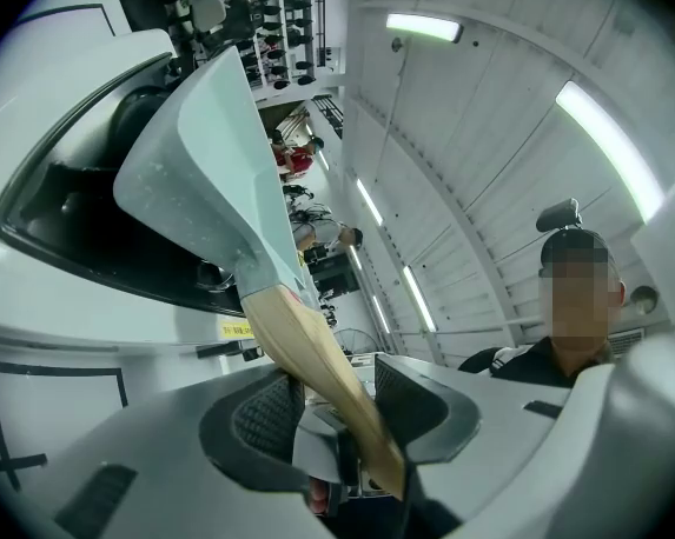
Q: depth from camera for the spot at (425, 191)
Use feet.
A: Its depth is about 7.8 feet.
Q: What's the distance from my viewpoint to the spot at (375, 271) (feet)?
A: It's roughly 15.1 feet from the lens.
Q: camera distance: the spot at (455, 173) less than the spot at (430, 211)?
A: yes
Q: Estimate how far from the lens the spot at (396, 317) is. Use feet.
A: 14.1 feet, roughly.
